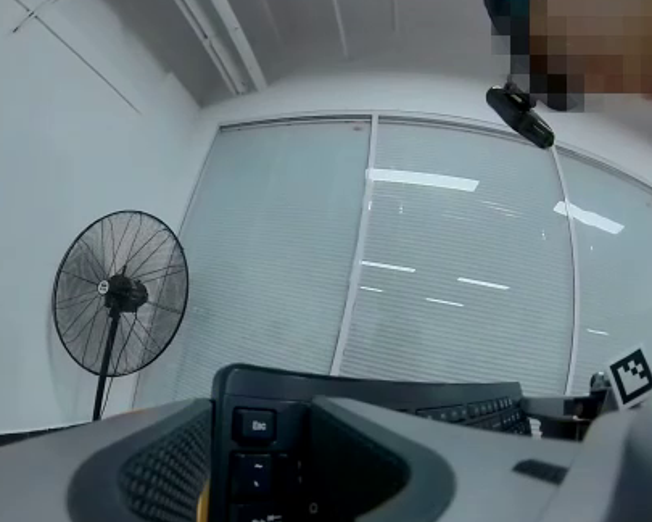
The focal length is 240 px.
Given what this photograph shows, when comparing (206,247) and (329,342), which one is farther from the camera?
(206,247)

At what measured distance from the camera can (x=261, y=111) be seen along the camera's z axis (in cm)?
149.2

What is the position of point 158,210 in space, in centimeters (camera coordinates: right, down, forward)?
(-104.3, -35.3, 128.9)

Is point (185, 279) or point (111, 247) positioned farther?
point (185, 279)

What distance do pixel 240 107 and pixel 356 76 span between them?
0.83 meters

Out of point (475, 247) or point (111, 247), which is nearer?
point (111, 247)

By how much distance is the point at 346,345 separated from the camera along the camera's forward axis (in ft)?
3.30

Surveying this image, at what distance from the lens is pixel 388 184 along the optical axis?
1.22 meters

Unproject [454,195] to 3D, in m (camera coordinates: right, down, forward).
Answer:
(0.631, -0.317, 1.159)

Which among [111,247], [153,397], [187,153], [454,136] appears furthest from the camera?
[187,153]

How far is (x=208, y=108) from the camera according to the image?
5.256 feet

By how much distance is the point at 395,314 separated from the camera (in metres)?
1.02

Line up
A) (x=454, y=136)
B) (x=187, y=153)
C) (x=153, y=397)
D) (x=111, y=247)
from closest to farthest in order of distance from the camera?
1. (x=111, y=247)
2. (x=153, y=397)
3. (x=454, y=136)
4. (x=187, y=153)

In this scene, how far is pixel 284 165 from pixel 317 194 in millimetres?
293

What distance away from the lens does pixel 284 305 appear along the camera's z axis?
109.1cm

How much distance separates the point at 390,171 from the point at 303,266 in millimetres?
661

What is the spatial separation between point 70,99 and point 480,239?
204.1 cm

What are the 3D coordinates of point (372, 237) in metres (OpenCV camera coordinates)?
(0.216, -0.108, 1.144)

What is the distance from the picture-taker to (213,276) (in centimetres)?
117.4

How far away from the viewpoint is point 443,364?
937 millimetres

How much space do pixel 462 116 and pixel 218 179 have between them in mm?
1494

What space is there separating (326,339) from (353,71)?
172.5 cm

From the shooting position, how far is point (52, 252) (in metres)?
0.65
